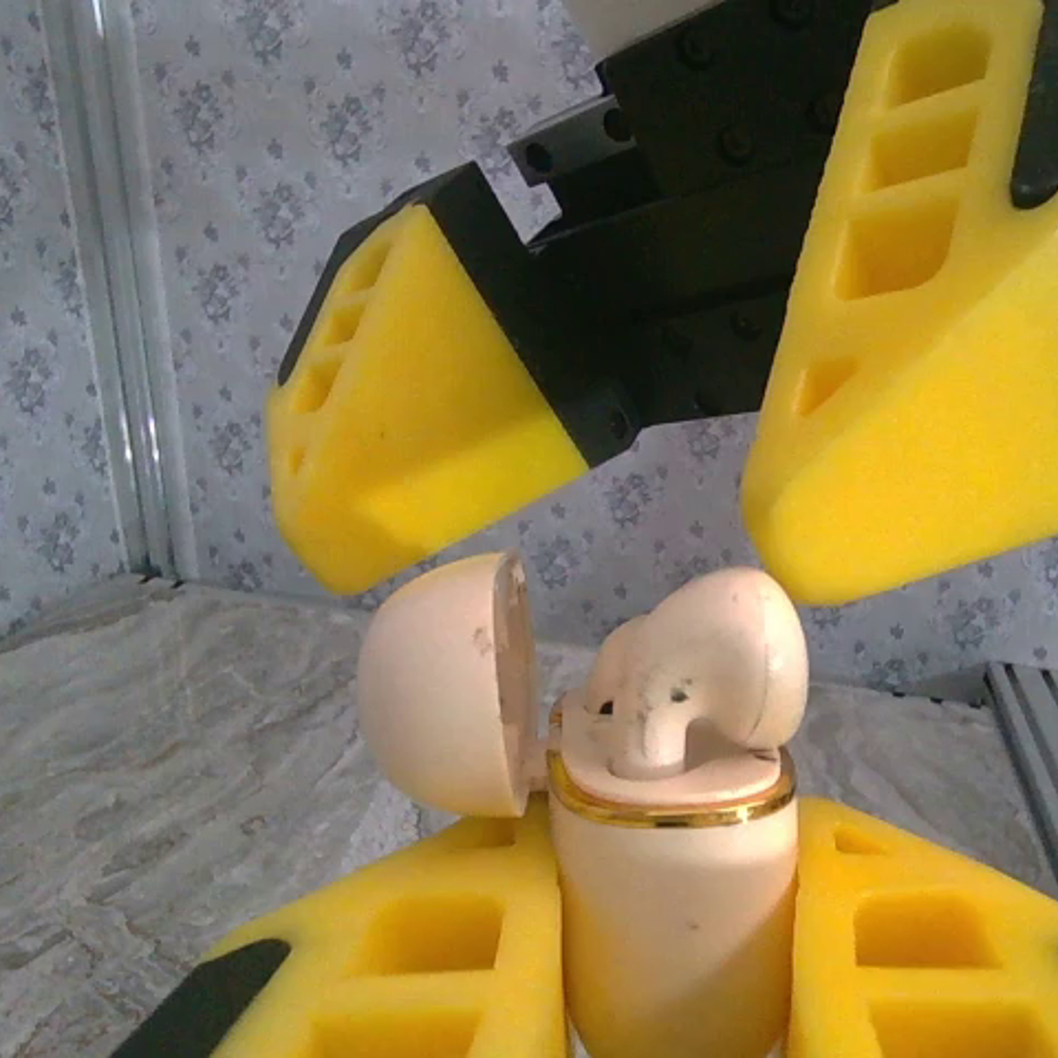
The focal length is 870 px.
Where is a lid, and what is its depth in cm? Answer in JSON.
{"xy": [446, 673], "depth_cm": 6.8}
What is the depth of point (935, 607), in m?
0.696
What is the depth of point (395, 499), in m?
0.128
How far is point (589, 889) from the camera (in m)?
0.067
